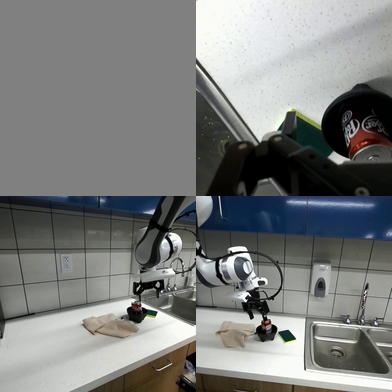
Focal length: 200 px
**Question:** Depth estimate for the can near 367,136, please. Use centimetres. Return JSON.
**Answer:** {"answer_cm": 22.6}

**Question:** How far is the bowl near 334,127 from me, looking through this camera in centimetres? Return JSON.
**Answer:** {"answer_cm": 29.7}

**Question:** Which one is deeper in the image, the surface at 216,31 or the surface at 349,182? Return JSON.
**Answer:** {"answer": "surface at 216,31"}

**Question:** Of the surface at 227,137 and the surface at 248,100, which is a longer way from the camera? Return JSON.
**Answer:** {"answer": "surface at 227,137"}

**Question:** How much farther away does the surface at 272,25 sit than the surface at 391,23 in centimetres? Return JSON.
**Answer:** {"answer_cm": 4.3}

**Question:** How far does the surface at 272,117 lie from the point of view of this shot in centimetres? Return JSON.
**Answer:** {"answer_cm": 38.2}

